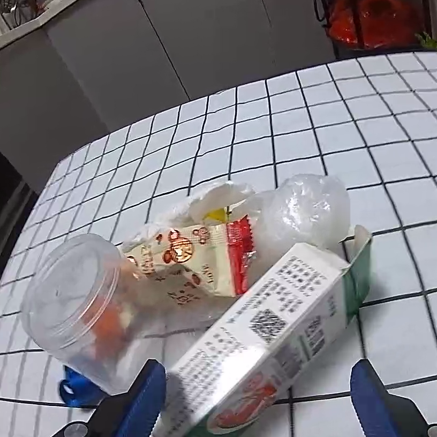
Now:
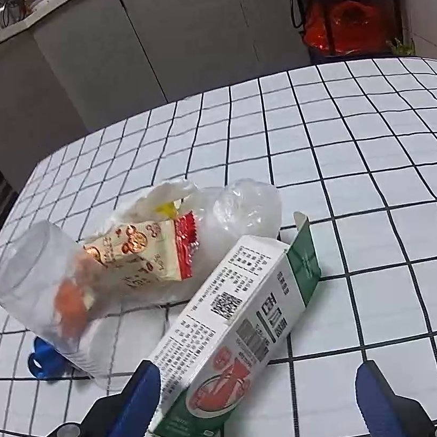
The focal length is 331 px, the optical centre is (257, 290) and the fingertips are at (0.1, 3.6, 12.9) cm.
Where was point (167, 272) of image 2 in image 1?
[217, 286]
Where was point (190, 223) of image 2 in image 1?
[246, 228]
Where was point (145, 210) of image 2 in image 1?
[198, 213]
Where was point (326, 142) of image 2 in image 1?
[381, 142]
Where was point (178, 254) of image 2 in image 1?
[231, 264]
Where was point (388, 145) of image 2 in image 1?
out of view
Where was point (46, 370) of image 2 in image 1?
[79, 398]
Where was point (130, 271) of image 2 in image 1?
[175, 285]
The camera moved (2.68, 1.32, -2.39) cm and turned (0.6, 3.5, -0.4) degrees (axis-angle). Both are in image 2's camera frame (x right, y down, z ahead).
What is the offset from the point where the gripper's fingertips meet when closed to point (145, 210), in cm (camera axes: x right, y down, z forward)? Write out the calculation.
Match in image 1: (198, 213)
Lens distortion: too large to triangulate
Depth by eye ~ 17.6 cm
Right of the camera ~ -6.3 cm
Down from the camera ~ -4.5 cm
From the fingertips = (right, down, depth) - fingertips = (-6.3, -4.5, 17.6) - (0.1, 3.6, 12.9) = (-6.4, -8.1, 4.7) cm
Between the fingers? no
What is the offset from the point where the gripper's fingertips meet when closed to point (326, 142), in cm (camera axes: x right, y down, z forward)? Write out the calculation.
Match in image 1: (381, 142)
Lens distortion: too large to triangulate
Depth by eye ~ 27.0 cm
Right of the camera ~ 6.1 cm
Down from the camera ~ -13.2 cm
From the fingertips = (right, down, depth) - fingertips = (6.1, -13.2, 27.0) - (0.1, 3.6, 12.9) = (6.0, -16.8, 14.1) cm
Between the fingers? no
